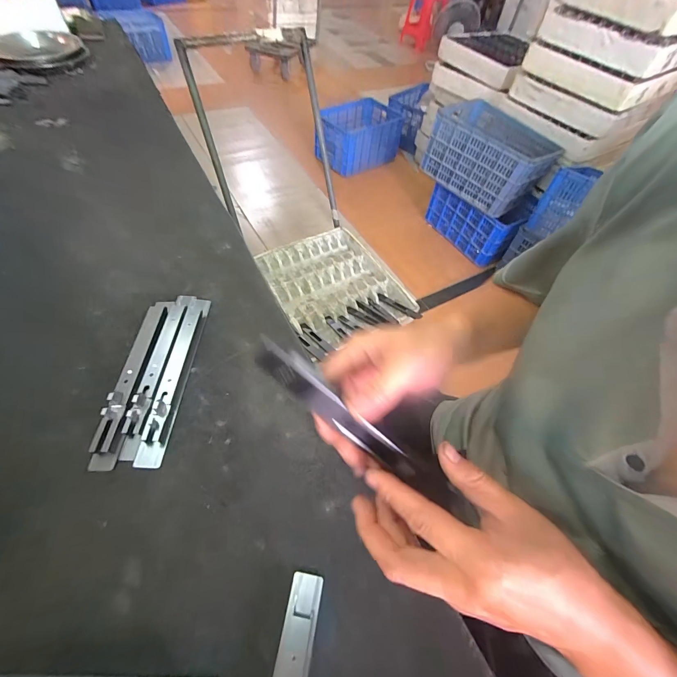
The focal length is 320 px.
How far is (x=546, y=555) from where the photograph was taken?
197 millimetres

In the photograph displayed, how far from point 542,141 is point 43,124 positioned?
1.669 m

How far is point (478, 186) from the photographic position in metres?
1.337

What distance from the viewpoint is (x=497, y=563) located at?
0.617ft

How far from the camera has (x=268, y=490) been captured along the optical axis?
1.043 feet

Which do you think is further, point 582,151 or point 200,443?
point 582,151

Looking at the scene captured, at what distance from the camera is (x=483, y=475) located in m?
0.232

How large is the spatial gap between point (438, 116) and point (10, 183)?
1392 mm

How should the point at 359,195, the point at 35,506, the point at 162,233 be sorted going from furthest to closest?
the point at 359,195, the point at 162,233, the point at 35,506

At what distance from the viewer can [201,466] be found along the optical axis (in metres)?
0.328

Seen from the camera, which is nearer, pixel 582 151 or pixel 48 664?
pixel 48 664

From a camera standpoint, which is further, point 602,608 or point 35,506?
point 35,506

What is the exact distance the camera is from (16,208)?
0.522 metres

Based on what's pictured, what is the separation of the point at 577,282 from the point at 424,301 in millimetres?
1193

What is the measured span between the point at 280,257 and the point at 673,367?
1.206 meters

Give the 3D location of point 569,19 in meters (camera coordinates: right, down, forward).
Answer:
(0.859, -1.186, 1.180)

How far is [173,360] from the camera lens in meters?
0.379

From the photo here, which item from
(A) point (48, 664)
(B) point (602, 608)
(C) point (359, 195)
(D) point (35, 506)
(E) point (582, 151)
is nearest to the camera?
(B) point (602, 608)

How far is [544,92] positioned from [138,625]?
6.335ft

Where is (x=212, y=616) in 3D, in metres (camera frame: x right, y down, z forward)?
(-0.106, 0.233, 0.267)

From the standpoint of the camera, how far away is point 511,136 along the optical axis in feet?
4.572

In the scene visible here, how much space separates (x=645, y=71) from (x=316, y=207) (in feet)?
4.353

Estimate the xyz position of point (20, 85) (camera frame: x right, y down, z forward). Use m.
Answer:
(-0.718, -0.572, 0.717)
